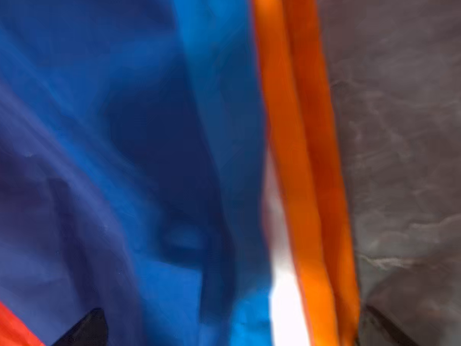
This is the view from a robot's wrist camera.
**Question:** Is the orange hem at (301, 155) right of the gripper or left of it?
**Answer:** right

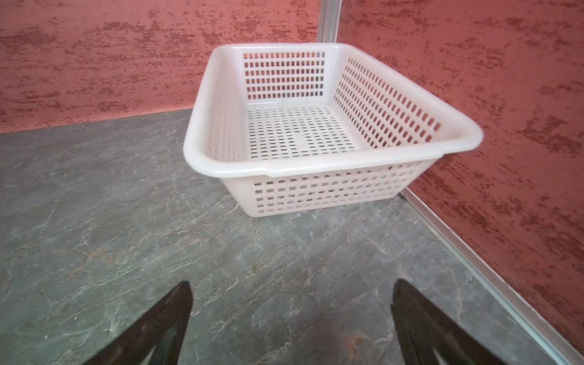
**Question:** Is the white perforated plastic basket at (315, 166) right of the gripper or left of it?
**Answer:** right

